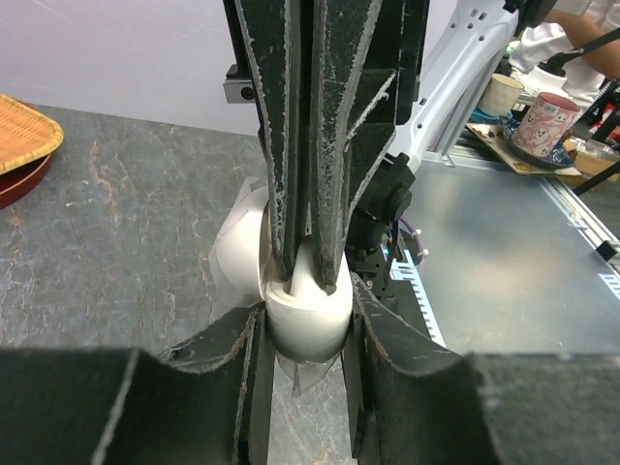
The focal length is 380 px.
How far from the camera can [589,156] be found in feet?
7.090

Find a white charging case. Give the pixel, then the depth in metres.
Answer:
(308, 320), 0.095 metres

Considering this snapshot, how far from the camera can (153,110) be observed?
662mm

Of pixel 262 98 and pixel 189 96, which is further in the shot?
pixel 189 96

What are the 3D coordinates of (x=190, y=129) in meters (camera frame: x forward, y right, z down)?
(0.653, -0.216, -0.181)

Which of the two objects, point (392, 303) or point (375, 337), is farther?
point (392, 303)

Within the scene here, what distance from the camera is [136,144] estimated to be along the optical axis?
0.586m

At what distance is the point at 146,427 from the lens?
39 millimetres

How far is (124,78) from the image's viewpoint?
625 mm

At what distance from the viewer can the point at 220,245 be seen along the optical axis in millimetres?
104

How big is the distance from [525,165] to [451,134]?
186 millimetres

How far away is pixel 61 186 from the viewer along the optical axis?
487mm

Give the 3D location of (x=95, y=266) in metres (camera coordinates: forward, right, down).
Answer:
(0.412, -0.241, 0.036)

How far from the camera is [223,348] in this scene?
0.080 meters

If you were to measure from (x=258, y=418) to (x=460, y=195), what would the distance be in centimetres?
68.2

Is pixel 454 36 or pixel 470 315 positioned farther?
pixel 470 315

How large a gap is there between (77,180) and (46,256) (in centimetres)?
13.6

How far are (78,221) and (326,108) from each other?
1.508 ft
